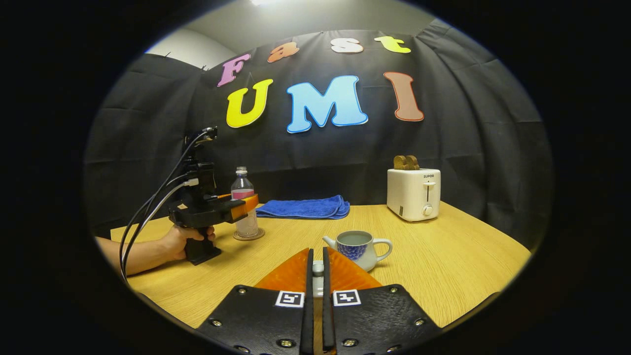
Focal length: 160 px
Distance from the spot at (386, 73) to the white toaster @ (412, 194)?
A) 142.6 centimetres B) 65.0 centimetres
B
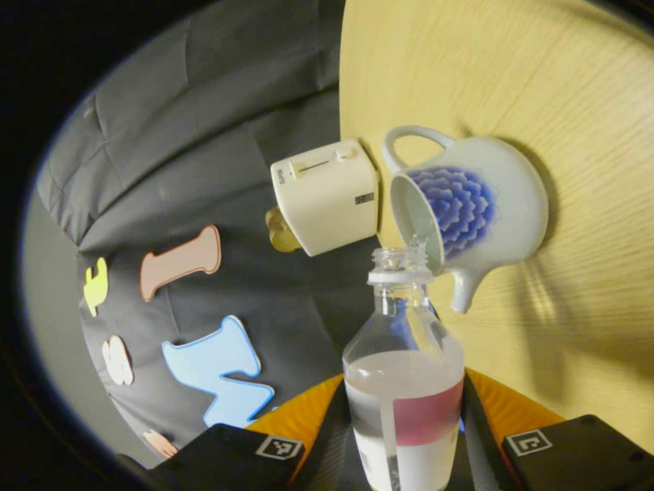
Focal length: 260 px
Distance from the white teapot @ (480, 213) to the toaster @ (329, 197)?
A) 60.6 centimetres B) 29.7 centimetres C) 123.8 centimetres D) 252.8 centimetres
B
